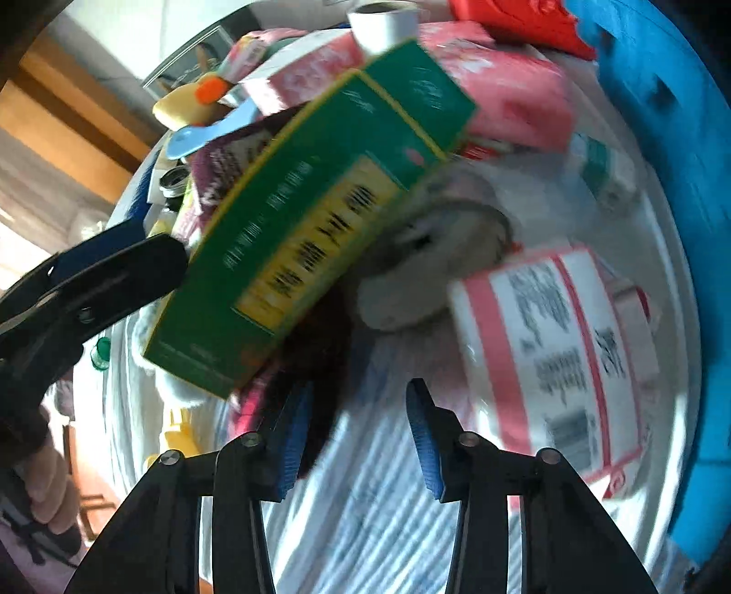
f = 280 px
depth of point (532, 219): 0.15 meters
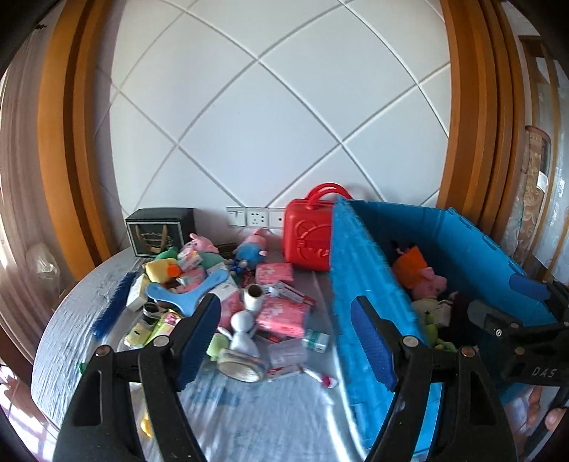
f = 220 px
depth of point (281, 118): 0.67 meters
